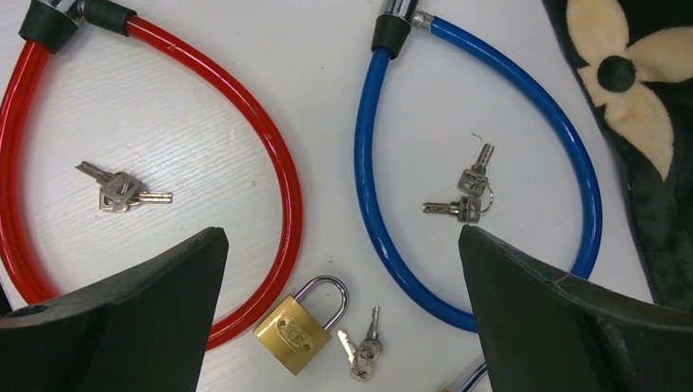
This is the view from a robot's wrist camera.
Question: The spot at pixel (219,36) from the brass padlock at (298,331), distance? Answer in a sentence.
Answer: In the real scene, the spot at pixel (219,36) and the brass padlock at (298,331) are separated by 19.5cm, point to point.

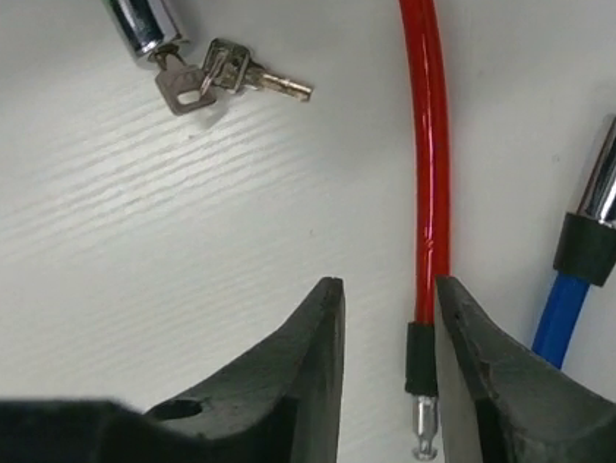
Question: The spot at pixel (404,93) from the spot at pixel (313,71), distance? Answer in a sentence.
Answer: In the real scene, the spot at pixel (404,93) and the spot at pixel (313,71) are separated by 3.5cm, point to point.

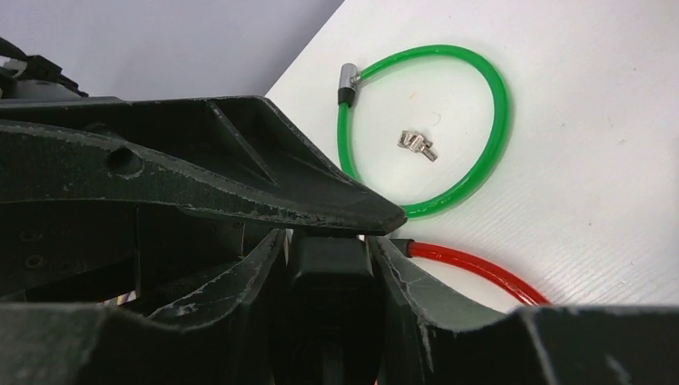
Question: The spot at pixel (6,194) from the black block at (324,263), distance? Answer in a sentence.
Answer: In the real scene, the spot at pixel (6,194) and the black block at (324,263) are separated by 8.2cm, point to point.

